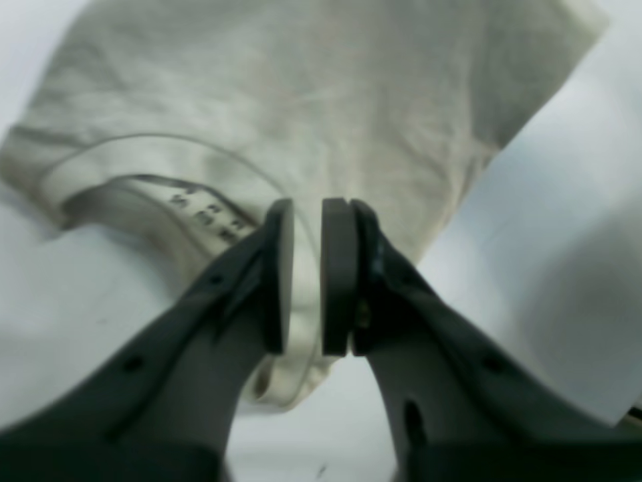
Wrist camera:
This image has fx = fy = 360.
From where the picture was taken, the t-shirt at 295,114 is about 20 centimeters away.
From where the picture was taken, the spot at 540,136 is about 21 centimeters away.
From where the picture was taken, the spot at 33,116 is about 19 centimeters away.
From where the picture was taken, the spot at 599,385 is about 21 centimeters away.
From where the picture was taken, the spot at 231,77 is about 20 centimeters away.
From where the picture was taken, the spot at 103,141 is about 19 centimeters away.
Of the spot at 178,341 and the spot at 250,100, the lower depth value goes to the spot at 178,341.
The Euclidean distance from the spot at 250,100 to the spot at 33,116 measures 12 centimeters.
